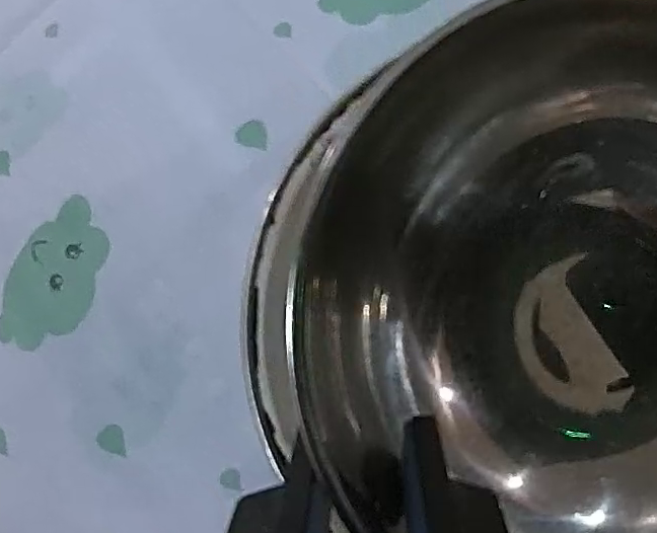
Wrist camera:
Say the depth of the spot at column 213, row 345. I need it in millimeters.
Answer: About 218 millimetres
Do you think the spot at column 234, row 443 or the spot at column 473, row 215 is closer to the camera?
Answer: The spot at column 473, row 215
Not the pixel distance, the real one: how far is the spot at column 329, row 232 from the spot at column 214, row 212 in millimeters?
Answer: About 119 millimetres
